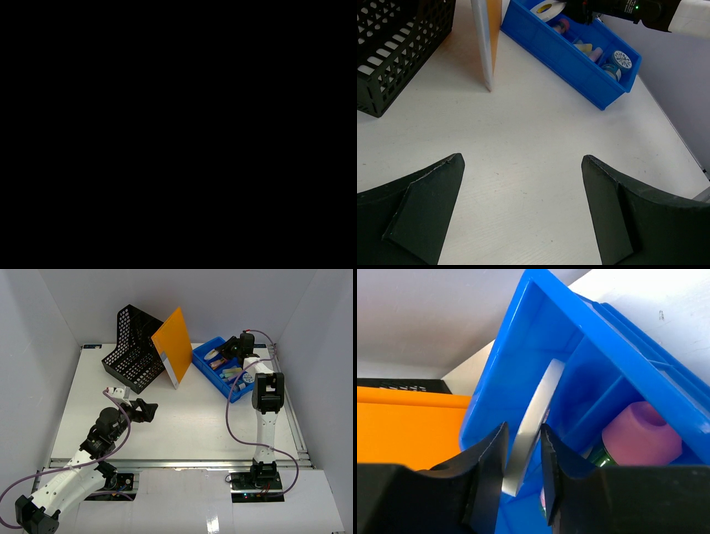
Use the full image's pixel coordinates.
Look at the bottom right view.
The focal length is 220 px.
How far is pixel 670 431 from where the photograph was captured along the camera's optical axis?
11.5 cm

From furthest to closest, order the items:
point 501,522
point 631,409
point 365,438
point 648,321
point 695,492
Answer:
point 365,438, point 501,522, point 648,321, point 631,409, point 695,492

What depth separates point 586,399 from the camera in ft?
0.660

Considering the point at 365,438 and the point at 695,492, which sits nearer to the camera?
the point at 695,492

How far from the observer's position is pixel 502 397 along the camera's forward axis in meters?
0.210

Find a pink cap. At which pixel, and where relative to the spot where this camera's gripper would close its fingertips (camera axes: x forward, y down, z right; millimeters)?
[641, 432], offset (-29, -1, 67)

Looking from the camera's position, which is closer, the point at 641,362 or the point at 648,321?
the point at 641,362

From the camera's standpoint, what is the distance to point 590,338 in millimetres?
100

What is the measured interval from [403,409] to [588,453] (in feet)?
0.656

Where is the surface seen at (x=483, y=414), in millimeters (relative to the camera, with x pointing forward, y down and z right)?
(219, 10, -51)

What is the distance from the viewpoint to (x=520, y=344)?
170 millimetres

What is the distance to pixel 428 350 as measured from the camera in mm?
352

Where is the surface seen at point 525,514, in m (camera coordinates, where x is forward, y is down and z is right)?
(0.221, 0.113, -0.008)

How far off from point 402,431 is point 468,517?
0.217m

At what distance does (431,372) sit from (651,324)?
40.5 centimetres

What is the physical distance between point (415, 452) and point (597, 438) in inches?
8.40

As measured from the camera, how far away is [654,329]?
15.3cm

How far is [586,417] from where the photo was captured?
133 millimetres
